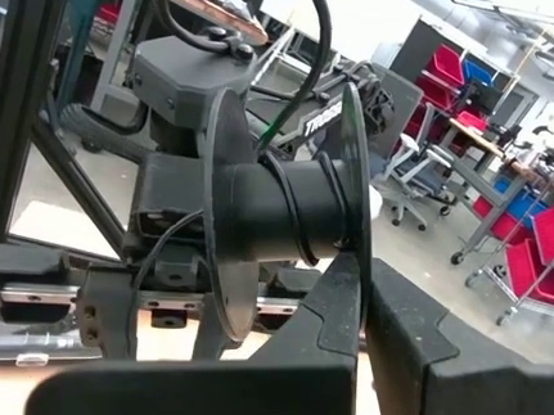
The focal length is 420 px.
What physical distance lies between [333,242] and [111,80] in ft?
8.125

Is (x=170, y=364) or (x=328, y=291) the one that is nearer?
(x=170, y=364)

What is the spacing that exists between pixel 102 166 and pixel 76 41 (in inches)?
24.65

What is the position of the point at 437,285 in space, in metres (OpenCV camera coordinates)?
(1.189, 0.580, 2.962)

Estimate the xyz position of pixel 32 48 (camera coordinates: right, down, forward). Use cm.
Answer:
(-23.7, -15.6, 42.8)

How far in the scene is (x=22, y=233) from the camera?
641mm

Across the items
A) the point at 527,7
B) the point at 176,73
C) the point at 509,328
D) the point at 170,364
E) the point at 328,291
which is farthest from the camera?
the point at 527,7

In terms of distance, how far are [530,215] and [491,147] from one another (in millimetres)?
753

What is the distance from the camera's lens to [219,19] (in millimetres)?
2098

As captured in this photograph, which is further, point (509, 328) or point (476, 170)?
point (476, 170)

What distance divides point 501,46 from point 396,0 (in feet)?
4.841

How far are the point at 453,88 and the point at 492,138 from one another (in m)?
0.845

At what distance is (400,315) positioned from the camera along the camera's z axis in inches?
2.79

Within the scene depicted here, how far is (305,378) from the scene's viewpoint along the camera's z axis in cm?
3.5

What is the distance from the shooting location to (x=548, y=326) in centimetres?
318.8

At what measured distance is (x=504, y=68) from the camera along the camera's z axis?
14.676 ft

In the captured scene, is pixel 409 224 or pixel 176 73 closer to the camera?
pixel 176 73

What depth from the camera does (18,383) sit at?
468mm

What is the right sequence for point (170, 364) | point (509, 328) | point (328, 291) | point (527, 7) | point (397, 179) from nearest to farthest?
point (170, 364) → point (328, 291) → point (509, 328) → point (397, 179) → point (527, 7)

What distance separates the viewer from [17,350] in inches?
18.64

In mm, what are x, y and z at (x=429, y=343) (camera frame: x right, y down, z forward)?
(23, 21, 61)

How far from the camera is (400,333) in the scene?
0.069 metres
